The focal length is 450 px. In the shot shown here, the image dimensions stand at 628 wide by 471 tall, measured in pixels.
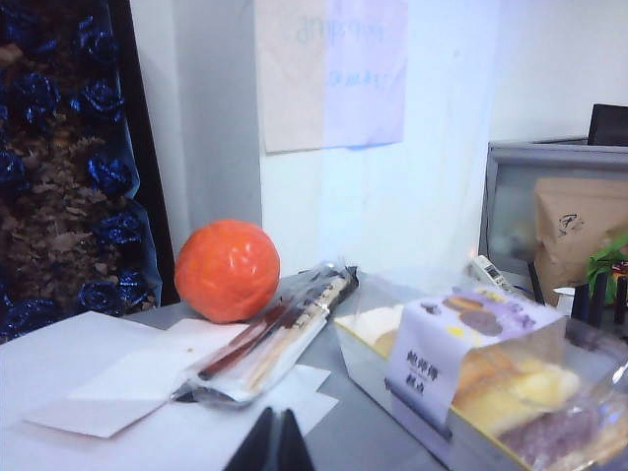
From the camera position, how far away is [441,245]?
0.905 m

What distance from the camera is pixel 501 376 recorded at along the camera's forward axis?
0.182m

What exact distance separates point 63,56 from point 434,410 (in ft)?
1.718

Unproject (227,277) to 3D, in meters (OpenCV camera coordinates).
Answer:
(-0.059, 0.029, 0.307)

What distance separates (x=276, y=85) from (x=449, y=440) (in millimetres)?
465

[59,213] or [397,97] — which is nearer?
[59,213]

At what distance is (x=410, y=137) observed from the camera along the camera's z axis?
0.762 meters

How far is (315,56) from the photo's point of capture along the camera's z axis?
0.585m

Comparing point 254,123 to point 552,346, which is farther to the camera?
point 254,123

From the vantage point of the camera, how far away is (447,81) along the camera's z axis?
808 mm

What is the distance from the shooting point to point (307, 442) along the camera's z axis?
0.208m

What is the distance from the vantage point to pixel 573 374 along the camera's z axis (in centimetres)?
18.6

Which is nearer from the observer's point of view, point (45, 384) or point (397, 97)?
point (45, 384)

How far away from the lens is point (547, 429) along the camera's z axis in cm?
16.3

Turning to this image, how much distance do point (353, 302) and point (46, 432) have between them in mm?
232

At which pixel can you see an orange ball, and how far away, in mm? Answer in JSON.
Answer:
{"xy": [227, 272], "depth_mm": 307}

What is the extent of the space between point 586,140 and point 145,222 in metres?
1.628

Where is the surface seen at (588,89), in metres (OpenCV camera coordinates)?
(1.057, -0.565, 1.717)
